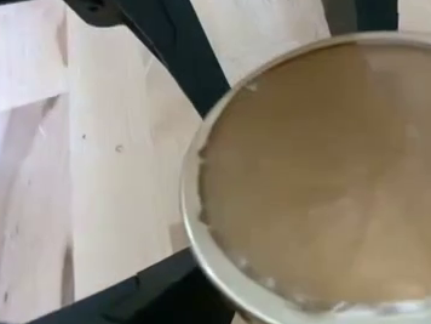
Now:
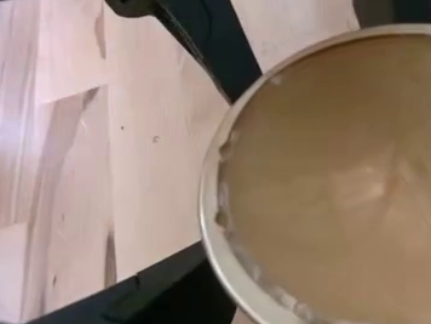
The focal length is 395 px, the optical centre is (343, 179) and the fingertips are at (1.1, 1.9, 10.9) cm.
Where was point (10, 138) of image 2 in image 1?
out of view
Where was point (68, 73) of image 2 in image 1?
[26, 81]
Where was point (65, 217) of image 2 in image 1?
[20, 230]
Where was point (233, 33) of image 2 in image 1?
[198, 43]
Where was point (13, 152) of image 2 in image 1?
out of view
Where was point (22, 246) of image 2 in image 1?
out of view
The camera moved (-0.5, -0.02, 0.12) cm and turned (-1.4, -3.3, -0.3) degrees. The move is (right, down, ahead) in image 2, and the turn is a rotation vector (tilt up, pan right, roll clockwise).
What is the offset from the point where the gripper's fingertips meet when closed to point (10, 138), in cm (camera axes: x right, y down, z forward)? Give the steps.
In image 1: out of view, so can't triangulate
Estimated depth ≈ 21.8 cm
Right of the camera ≈ -18.6 cm
Down from the camera ≈ -2.2 cm
Offset = (right, down, depth) − fingertips = (-18.6, -2.2, 21.8) − (1.1, 1.9, 10.9) = (-19.7, -4.1, 10.9) cm
Between the fingers? no
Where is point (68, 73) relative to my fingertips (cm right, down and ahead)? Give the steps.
In image 1: (26, 81)
Lens distortion: small
Corrected for the turn = (26, 81) rotated by (1.4, 3.3, 0.3) degrees = (60, 74)
Shift in x = 60 − 68 = -8 px, too small to triangulate
Estimated depth ≈ 23.5 cm
Right of the camera ≈ -16.5 cm
Down from the camera ≈ -6.4 cm
Offset = (right, down, depth) − fingertips = (-16.5, -6.4, 23.5) − (1.1, 1.9, 10.9) = (-17.6, -8.3, 12.6) cm
Between the fingers? no
